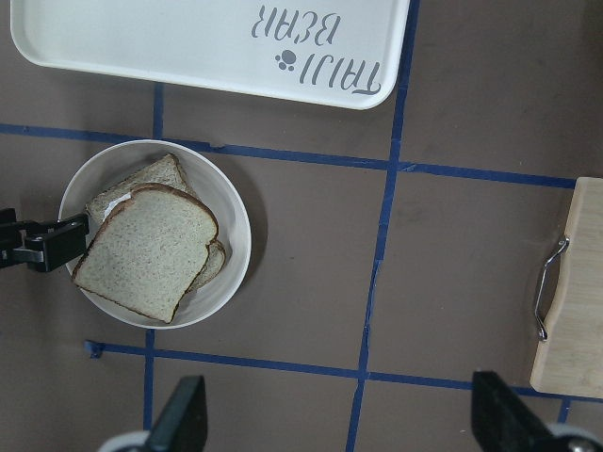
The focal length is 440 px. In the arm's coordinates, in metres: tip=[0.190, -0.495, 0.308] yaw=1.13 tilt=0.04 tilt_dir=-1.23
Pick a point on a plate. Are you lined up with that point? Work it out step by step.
Plate: pixel (111, 165)
Where the gripper would land: (324, 238)
Error right in the image ~ -0.215 m
Error up in the image ~ 0.083 m
Image right, in the arm's axes = (cos(yaw), sin(yaw)) = (cos(1.13), sin(1.13)) = (0.427, 0.904)
Image up, in the arm's axes = (-sin(yaw), cos(yaw)) = (-0.904, 0.427)
Move = error right * image right + error up * image up = -0.215 * (0.427, 0.904) + 0.083 * (-0.904, 0.427) = (-0.167, -0.159) m
Goal = tip + move = (0.190, -0.495) + (-0.167, -0.159) = (0.023, -0.654) m
Distance to move = sqrt((-0.167)**2 + (-0.159)**2) = 0.231 m
Lined up (within 0.02 m)? 0.231 >= 0.02, so no
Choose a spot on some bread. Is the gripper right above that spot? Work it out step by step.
Bread: pixel (147, 251)
Where the gripper would land: (324, 238)
Error right in the image ~ -0.175 m
Error up in the image ~ -0.003 m
Image right, in the arm's axes = (cos(yaw), sin(yaw)) = (cos(1.13), sin(1.13)) = (0.427, 0.904)
Image up, in the arm's axes = (-sin(yaw), cos(yaw)) = (-0.904, 0.427)
Move = error right * image right + error up * image up = -0.175 * (0.427, 0.904) + (-0.003) * (-0.904, 0.427) = (-0.072, -0.159) m
Goal = tip + move = (0.190, -0.495) + (-0.072, -0.159) = (0.118, -0.654) m
Distance to move = sqrt((-0.072)**2 + (-0.159)**2) = 0.175 m
Lined up (within 0.02 m)? 0.175 >= 0.02, so no
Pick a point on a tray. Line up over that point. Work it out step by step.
Tray: pixel (308, 51)
Where the gripper would land: (324, 238)
Error right in the image ~ -0.012 m
Error up in the image ~ 0.188 m
Image right, in the arm's axes = (cos(yaw), sin(yaw)) = (cos(1.13), sin(1.13)) = (0.427, 0.904)
Image up, in the arm's axes = (-sin(yaw), cos(yaw)) = (-0.904, 0.427)
Move = error right * image right + error up * image up = -0.012 * (0.427, 0.904) + 0.188 * (-0.904, 0.427) = (-0.175, 0.069) m
Goal = tip + move = (0.190, -0.495) + (-0.175, 0.069) = (0.015, -0.426) m
Distance to move = sqrt((-0.175)**2 + 0.069**2) = 0.188 m
Lined up before moving (within 0.02 m)? 0.188 >= 0.02, so no
